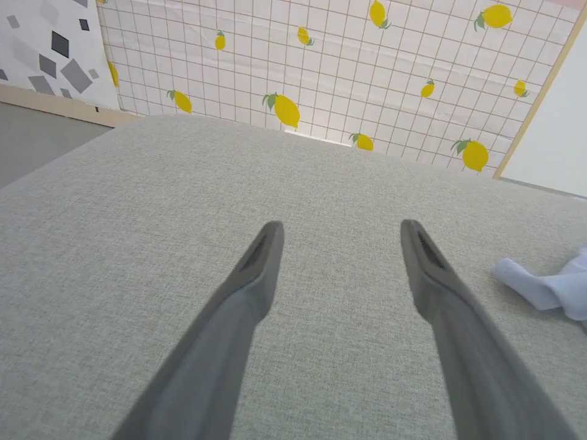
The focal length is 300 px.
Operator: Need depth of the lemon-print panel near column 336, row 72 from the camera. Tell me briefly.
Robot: From the lens, the lemon-print panel near column 336, row 72 is about 80.9 centimeters away.
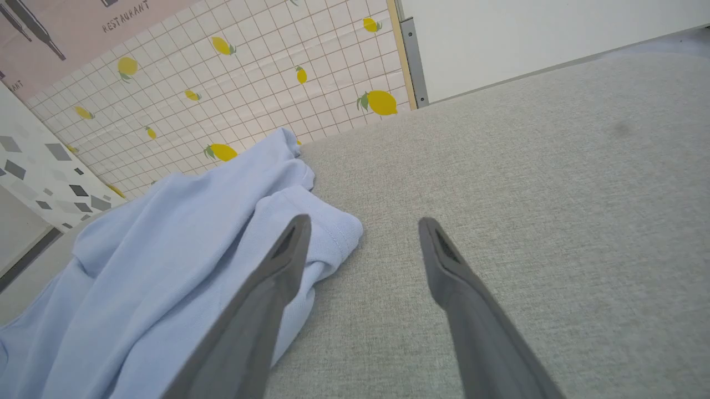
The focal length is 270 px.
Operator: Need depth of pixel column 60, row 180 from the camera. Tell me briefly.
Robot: From the lens, pixel column 60, row 180 is about 109.3 centimeters away.
